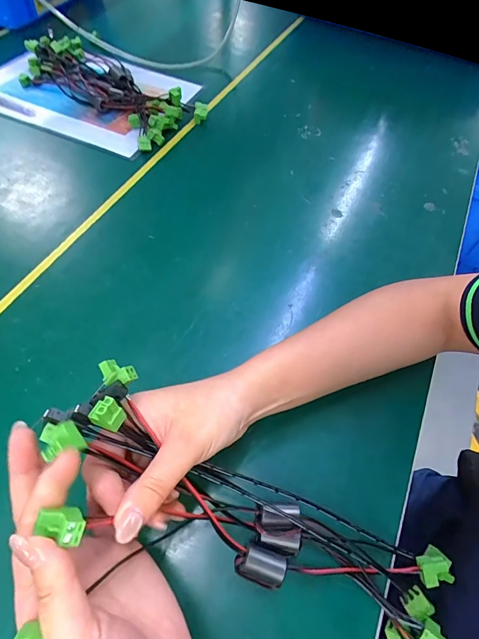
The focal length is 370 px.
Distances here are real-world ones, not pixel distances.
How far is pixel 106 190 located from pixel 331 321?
0.341m

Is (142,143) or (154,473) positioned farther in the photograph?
(142,143)

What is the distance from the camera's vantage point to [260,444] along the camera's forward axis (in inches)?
11.71

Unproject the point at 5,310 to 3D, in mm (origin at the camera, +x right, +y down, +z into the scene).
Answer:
(-226, -9, 356)

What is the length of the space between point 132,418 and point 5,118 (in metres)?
0.529

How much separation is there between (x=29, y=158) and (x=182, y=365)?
366mm

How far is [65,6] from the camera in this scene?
73.1 cm

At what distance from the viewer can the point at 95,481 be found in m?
0.197

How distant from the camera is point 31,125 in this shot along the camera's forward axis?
508 mm

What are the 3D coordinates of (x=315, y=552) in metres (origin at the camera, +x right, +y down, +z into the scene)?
(0.054, 0.164, 0.259)

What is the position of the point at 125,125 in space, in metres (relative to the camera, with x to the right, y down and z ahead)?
(-0.165, -0.280, 0.531)

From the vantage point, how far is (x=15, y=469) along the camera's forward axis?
20.0 cm

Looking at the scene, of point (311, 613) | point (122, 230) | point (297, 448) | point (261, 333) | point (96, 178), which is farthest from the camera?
point (96, 178)

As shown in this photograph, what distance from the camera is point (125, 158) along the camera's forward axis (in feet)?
1.582

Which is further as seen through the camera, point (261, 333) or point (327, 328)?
point (261, 333)

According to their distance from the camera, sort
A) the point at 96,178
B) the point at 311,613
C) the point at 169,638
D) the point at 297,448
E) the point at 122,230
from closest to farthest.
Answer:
1. the point at 169,638
2. the point at 311,613
3. the point at 297,448
4. the point at 122,230
5. the point at 96,178

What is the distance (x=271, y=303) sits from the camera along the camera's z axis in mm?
374

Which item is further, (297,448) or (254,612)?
(297,448)

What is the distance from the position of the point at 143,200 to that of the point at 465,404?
3.646ft

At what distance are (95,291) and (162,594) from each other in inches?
10.54

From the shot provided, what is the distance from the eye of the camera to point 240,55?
68.9cm

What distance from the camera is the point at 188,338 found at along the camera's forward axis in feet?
1.145

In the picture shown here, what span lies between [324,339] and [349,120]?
50.9 cm
